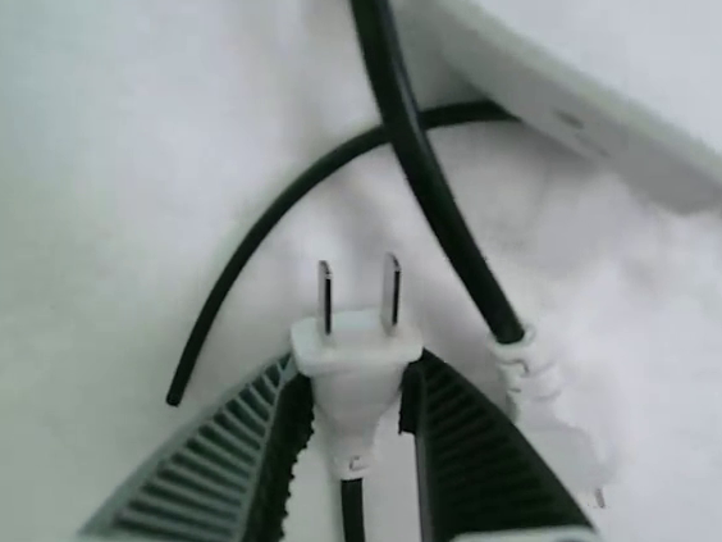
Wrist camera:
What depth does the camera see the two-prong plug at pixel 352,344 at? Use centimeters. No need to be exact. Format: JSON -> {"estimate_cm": 11}
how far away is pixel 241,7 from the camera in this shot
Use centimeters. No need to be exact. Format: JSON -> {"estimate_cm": 10}
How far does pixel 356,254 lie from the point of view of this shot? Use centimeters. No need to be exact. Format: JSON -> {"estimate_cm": 12}
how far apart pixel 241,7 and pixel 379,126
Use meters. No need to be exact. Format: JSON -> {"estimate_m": 0.03}
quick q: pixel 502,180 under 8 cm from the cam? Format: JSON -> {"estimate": false}
